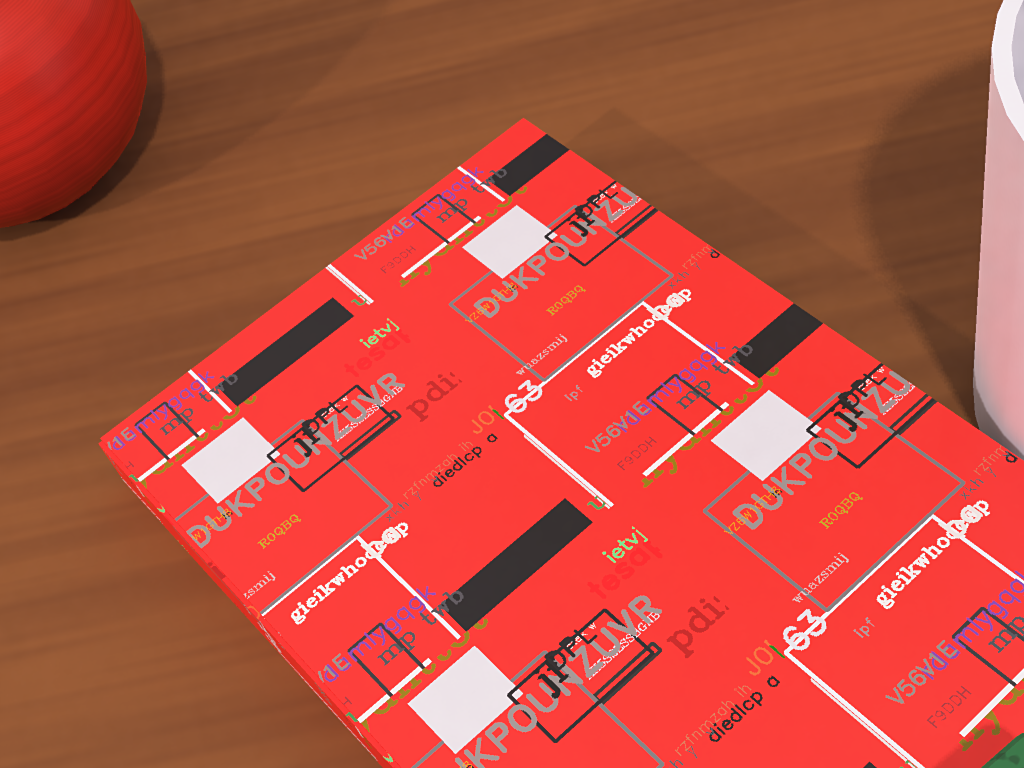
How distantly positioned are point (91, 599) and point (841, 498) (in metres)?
0.156

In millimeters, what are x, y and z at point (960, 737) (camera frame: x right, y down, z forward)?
(75, 59, 275)

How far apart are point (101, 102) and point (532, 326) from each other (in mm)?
120

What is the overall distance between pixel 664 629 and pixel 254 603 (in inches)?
3.14

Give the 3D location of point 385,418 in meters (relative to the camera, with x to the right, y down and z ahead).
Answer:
(-0.026, 0.007, 0.338)

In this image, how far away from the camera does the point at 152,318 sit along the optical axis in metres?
0.390

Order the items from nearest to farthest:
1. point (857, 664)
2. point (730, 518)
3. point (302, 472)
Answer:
point (857, 664) → point (730, 518) → point (302, 472)

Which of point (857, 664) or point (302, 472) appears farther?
point (302, 472)

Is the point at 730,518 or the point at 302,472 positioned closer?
the point at 730,518

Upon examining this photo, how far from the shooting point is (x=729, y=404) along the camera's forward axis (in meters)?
0.324

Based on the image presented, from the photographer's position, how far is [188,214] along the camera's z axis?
40.9cm

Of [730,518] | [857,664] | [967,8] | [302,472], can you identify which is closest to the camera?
[857,664]

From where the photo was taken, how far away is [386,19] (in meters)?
0.439

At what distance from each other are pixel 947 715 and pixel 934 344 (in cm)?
9.3

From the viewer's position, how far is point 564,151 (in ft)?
1.227

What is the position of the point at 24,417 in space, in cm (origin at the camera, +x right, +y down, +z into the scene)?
(-11.2, 0.8, 37.9)

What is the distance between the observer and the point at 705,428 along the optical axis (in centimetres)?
32.1

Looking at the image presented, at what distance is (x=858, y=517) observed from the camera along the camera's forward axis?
0.303 metres

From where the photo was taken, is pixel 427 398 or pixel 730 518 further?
pixel 427 398

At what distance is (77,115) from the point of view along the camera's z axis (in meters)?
0.379

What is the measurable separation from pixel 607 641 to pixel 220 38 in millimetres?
227

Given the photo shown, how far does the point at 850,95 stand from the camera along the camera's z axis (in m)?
0.390
